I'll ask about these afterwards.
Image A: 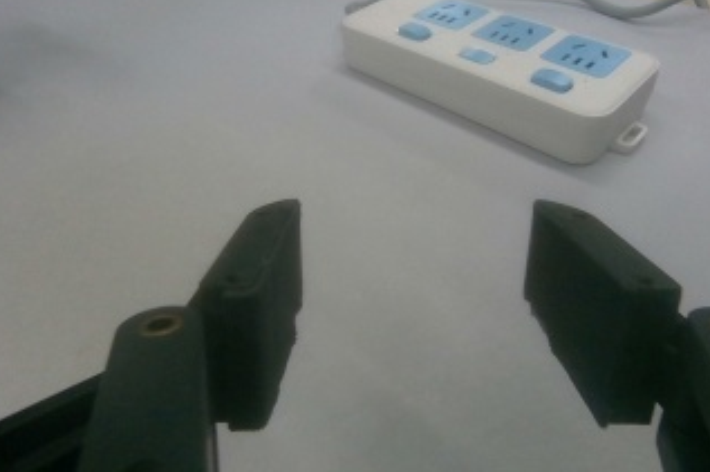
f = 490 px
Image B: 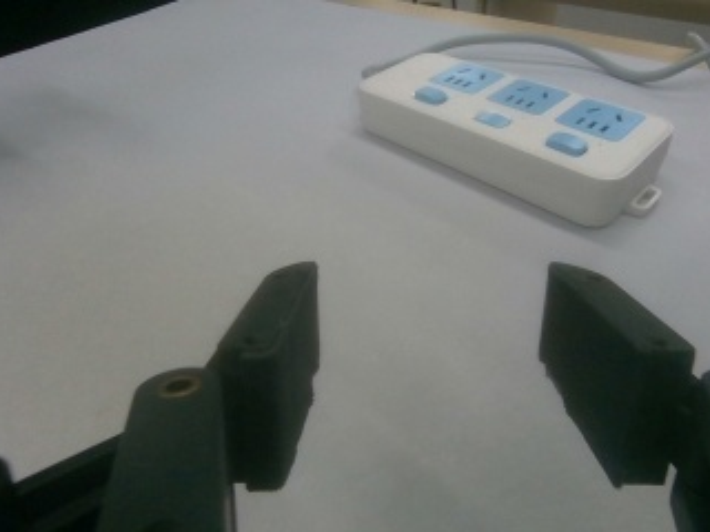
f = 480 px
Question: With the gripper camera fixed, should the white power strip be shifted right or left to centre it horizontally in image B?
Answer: left

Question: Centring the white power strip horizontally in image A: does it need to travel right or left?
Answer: left

